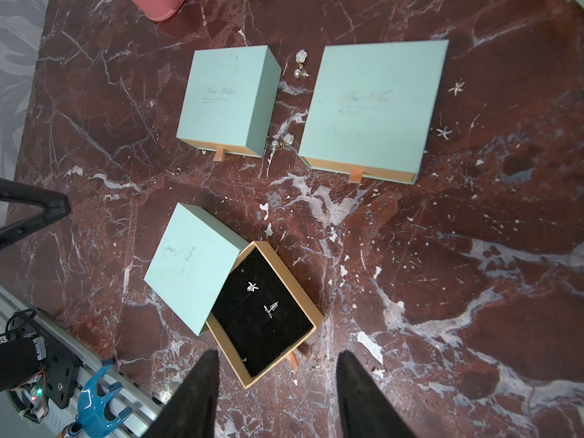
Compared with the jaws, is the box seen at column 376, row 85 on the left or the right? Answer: right
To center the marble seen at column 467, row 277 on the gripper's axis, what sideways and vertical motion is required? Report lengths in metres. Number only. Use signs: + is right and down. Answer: [0.144, 0.032]
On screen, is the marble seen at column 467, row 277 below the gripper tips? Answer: no
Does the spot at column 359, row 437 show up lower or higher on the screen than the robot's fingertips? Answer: lower
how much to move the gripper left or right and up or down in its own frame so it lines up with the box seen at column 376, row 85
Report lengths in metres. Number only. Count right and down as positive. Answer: [0.076, -0.089]
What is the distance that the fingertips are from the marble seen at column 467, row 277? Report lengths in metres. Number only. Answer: 0.171
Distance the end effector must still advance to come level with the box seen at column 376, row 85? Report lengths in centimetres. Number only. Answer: 14.9
